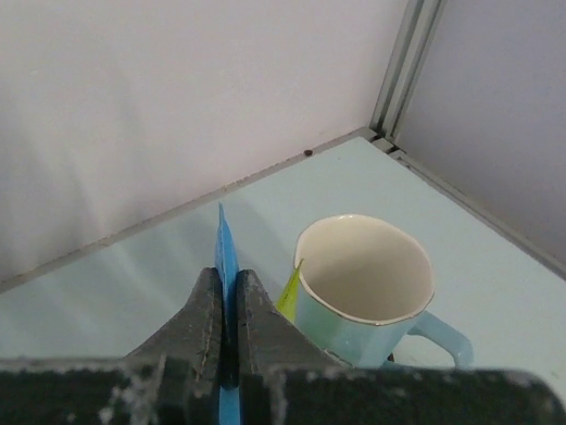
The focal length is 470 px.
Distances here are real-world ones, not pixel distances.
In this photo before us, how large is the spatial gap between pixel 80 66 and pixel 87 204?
0.129m

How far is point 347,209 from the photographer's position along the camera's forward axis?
519 millimetres

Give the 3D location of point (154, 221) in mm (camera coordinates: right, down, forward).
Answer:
(-134, 9, 474)

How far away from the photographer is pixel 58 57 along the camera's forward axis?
0.321m

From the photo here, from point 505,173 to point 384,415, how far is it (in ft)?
1.941

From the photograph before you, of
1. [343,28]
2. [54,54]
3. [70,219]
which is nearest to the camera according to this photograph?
[54,54]

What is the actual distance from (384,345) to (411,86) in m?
0.429

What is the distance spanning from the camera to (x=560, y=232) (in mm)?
544

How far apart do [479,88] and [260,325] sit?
531 millimetres

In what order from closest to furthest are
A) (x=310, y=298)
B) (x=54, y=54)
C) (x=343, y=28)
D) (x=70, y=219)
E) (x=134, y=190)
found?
1. (x=310, y=298)
2. (x=54, y=54)
3. (x=70, y=219)
4. (x=134, y=190)
5. (x=343, y=28)

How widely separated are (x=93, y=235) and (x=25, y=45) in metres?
0.192

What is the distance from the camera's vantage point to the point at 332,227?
30.4cm

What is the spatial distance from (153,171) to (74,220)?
3.43 inches

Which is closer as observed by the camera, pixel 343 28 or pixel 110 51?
pixel 110 51

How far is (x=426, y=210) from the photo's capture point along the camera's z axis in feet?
1.745

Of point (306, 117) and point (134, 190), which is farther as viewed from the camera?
point (306, 117)

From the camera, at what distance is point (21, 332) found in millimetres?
356

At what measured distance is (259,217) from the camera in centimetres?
49.1

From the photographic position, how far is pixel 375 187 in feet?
1.803

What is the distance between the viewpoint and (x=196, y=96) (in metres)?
0.426

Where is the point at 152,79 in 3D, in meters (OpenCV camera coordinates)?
(-0.110, -0.111, 0.385)

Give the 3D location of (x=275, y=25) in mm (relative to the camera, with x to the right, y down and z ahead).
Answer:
(-8, -174, 443)
